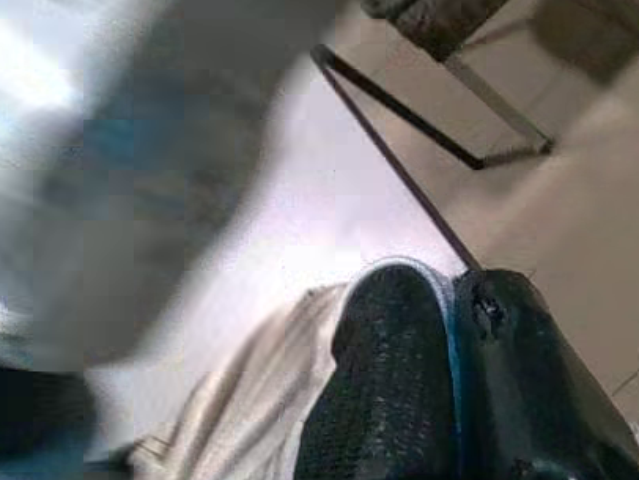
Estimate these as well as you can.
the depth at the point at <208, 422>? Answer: 12.4 inches
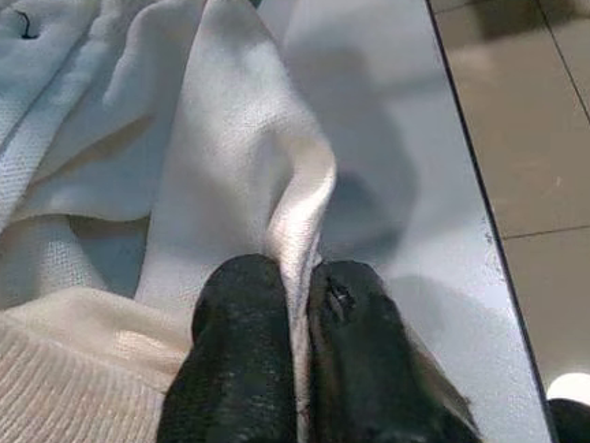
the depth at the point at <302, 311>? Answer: 3.6 inches
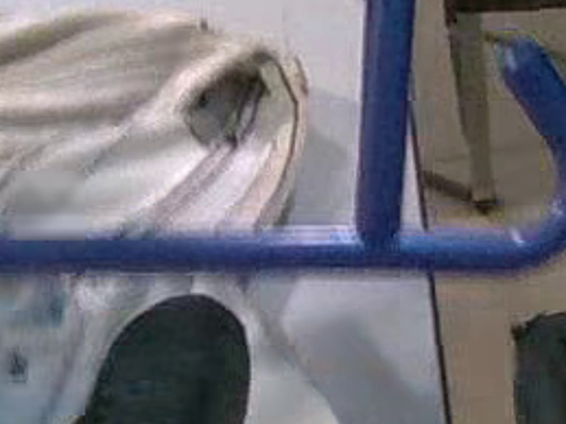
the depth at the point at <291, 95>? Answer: 11.0 inches
